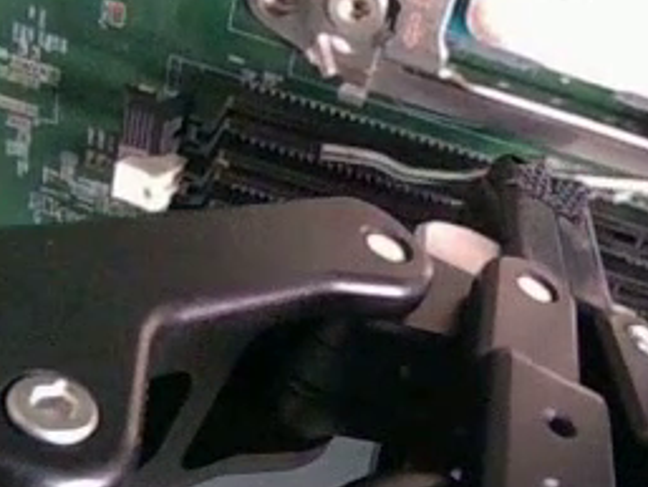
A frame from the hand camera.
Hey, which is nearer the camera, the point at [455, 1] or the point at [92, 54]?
The point at [455, 1] is closer to the camera.

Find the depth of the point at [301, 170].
Approximately 16.9 cm.

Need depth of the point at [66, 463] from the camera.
Somewhere near 7.0 cm.

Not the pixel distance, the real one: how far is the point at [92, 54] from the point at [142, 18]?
The distance is about 1.2 cm.

